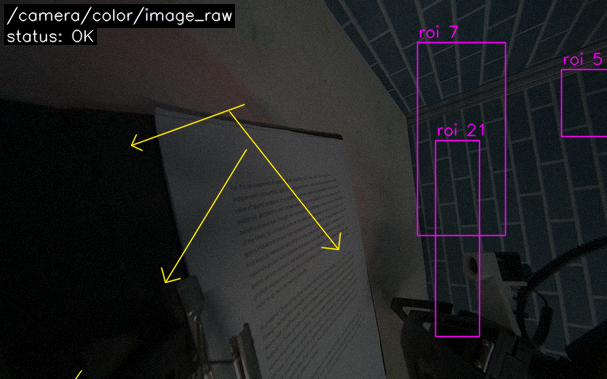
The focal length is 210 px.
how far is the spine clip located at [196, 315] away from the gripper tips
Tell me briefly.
It's 48 mm.
